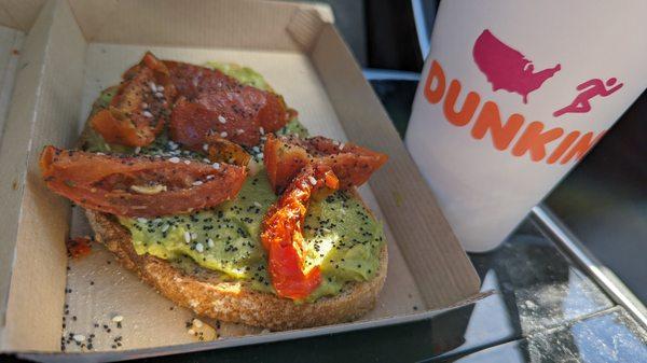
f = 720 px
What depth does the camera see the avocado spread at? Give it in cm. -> I'd estimate 21.7 cm.
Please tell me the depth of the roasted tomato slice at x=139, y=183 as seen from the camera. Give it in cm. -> Looks like 21.2 cm.
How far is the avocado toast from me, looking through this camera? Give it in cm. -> Looks like 21.6 cm.
